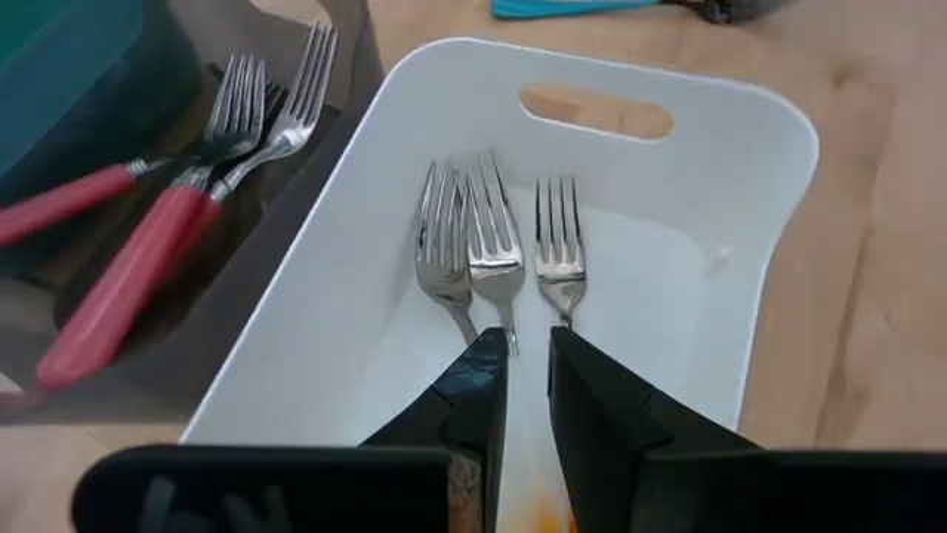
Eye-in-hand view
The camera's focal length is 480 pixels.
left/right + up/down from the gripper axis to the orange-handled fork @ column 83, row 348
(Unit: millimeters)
153 millimeters left / 30 millimeters down.
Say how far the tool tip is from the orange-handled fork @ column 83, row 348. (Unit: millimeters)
166 millimeters.
